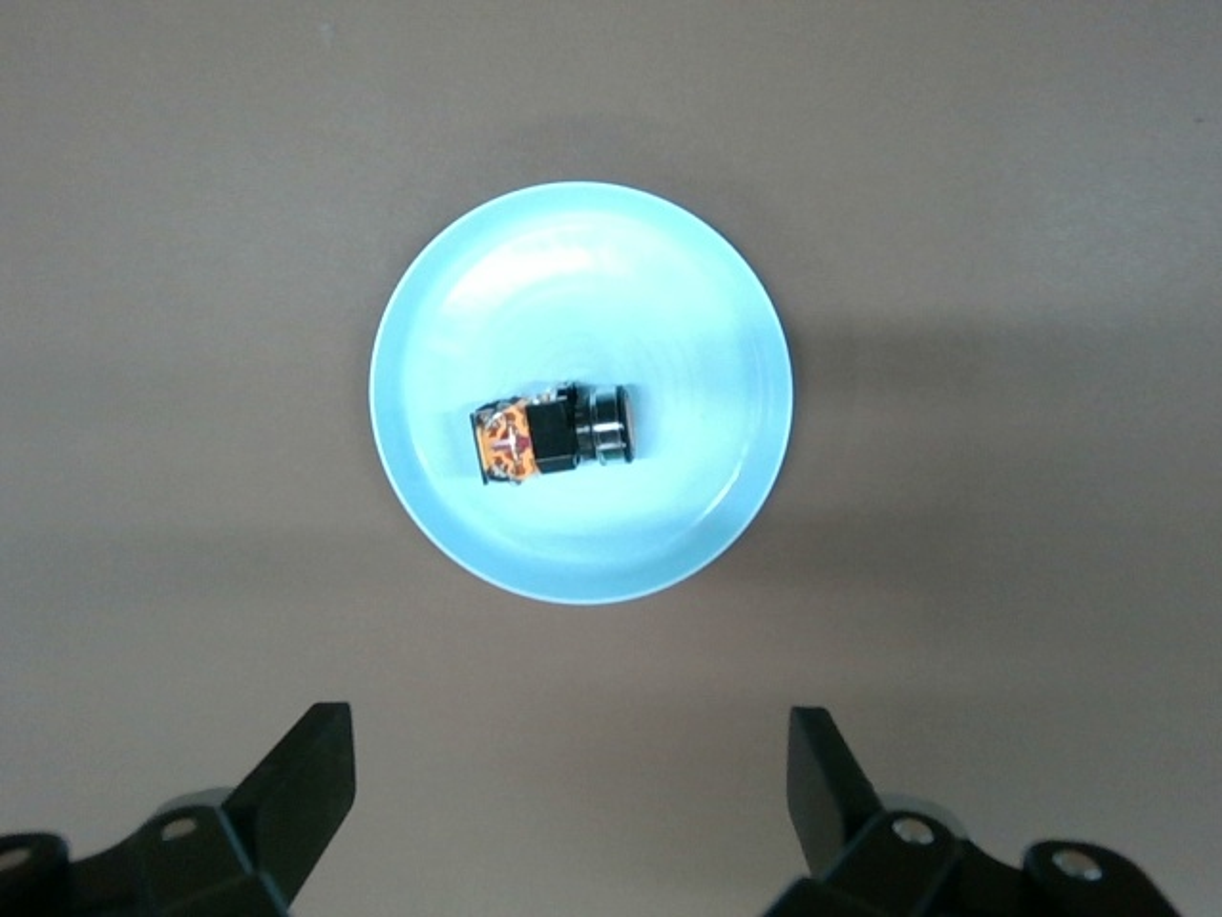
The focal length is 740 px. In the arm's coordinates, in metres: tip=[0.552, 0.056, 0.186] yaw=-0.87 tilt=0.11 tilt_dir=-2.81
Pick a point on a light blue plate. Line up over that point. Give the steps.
Light blue plate: at (596, 285)
Spot straight below the gripper: (610, 524)
Error right in the image ≈ -0.004 m
Error up in the image ≈ 0.109 m
Image right, in the arm's axes = (cos(yaw), sin(yaw)) = (cos(-0.87), sin(-0.87)) = (0.645, -0.764)
Image up, in the arm's axes = (-sin(yaw), cos(yaw)) = (0.764, 0.645)
Move = error right × image right + error up × image up = -0.004 × (0.645, -0.764) + 0.109 × (0.764, 0.645) = (0.081, 0.073) m
Target = tip + move = (0.552, 0.056) + (0.081, 0.073) = (0.633, 0.129) m
Length of the move = √(0.081² + 0.073²) = 0.109 m
Lined up to begin with (within 0.02 m)? 0.109 ≥ 0.02, so no
